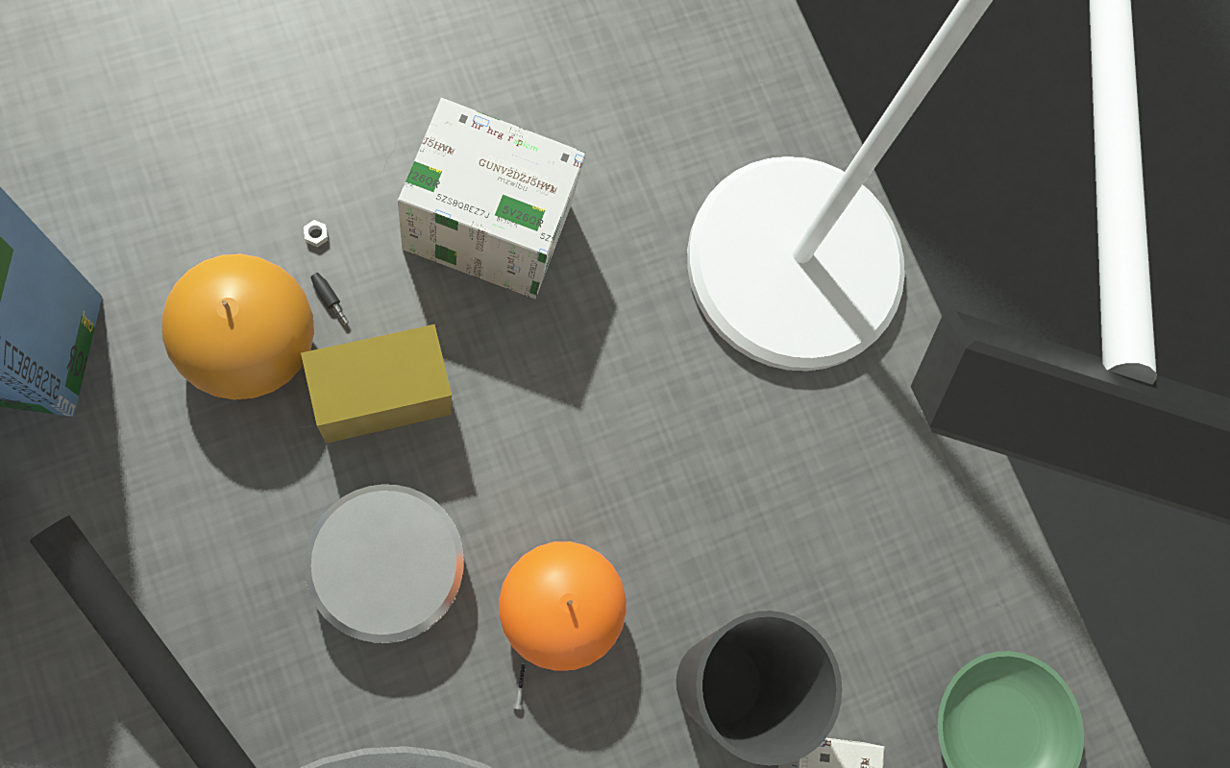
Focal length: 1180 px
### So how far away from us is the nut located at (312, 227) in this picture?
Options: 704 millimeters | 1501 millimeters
704 millimeters

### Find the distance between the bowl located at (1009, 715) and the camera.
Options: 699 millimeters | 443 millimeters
699 millimeters

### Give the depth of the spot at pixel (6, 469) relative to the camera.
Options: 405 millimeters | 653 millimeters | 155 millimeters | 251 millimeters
653 millimeters

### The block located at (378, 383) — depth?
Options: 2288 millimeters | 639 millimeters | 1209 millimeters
639 millimeters

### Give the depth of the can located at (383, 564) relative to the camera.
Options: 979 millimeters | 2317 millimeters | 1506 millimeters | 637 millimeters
637 millimeters

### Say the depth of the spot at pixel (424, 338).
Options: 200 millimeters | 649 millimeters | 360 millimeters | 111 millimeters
649 millimeters

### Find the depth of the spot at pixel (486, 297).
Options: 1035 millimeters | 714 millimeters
714 millimeters

